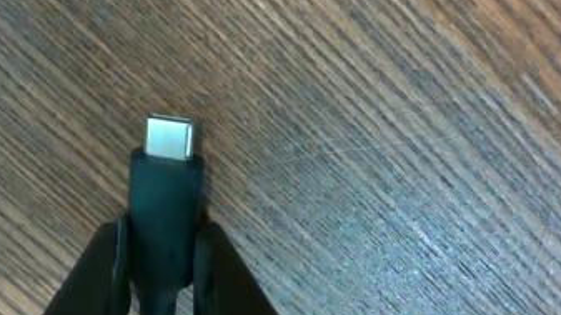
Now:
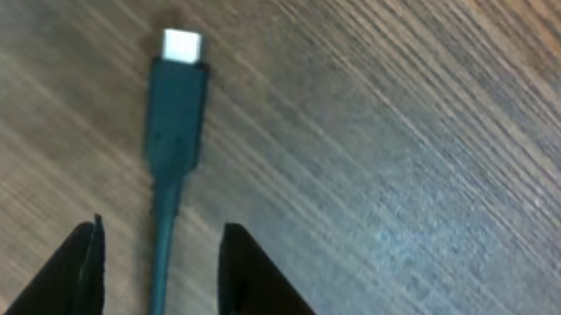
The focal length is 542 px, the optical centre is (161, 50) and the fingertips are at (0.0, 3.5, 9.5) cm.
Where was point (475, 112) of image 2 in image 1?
[502, 220]
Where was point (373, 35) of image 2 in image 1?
[377, 124]
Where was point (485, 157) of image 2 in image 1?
[513, 273]
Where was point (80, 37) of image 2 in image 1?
[14, 116]
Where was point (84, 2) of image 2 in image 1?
[14, 72]
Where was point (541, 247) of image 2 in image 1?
out of view
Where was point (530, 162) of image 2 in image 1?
out of view
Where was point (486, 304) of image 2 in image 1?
out of view
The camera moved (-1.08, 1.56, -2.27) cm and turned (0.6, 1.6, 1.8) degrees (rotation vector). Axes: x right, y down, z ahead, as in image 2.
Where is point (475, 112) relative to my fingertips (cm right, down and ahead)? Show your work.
Same point in image 1: (502, 220)
Lens distortion: small
With the camera's turn undone = (502, 220) rotated by (-0.6, -1.6, -1.8) degrees = (487, 213)
Shift in y = 213 - 112 = 101 px
Pixels from centre = 213 - 50 = 163 px
Depth = (focal length × move down - pixels from centre × move ahead) / shift = (542 × 1.56 - 163 × (-2.27)) / 101 = (845.52 - (-370.01)) / 101 = 1215.53 / 101 = 12.0 cm
Right of the camera = (x - centre x) × depth / focal length = (475 - 161) × 12.0 / 542 = 7.0 cm
Down from the camera = (y - centre y) × depth / focal length = (112 - 50) × 12.0 / 542 = 1.4 cm
Offset = (right, down, depth) - fingertips = (7.0, 1.4, 12.0) - (0.0, 3.5, 9.5) = (7.0, -2.1, 2.5) cm
If I closed now, would that point be between the fingertips? no
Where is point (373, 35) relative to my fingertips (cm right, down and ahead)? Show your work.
Same point in image 1: (377, 124)
Lens distortion: small
With the camera's turn undone = (377, 124) rotated by (-0.6, -1.6, -1.8) degrees = (362, 122)
Shift in y = 122 - 35 = 87 px
Pixels from centre = 122 - 50 = 72 px
Depth = (focal length × move down - pixels from centre × move ahead) / shift = (542 × 1.56 - 72 × (-2.27)) / 87 = (845.52 - (-163.44)) / 87 = 1008.96 / 87 = 11.6 cm
Right of the camera = (x - centre x) × depth / focal length = (373 - 161) × 11.6 / 542 = 4.5 cm
Down from the camera = (y - centre y) × depth / focal length = (35 - 50) × 11.6 / 542 = -0.3 cm
Offset = (right, down, depth) - fingertips = (4.5, -0.3, 11.6) - (0.0, 3.5, 9.5) = (4.5, -3.8, 2.1) cm
If I closed now, would that point be between the fingertips? no
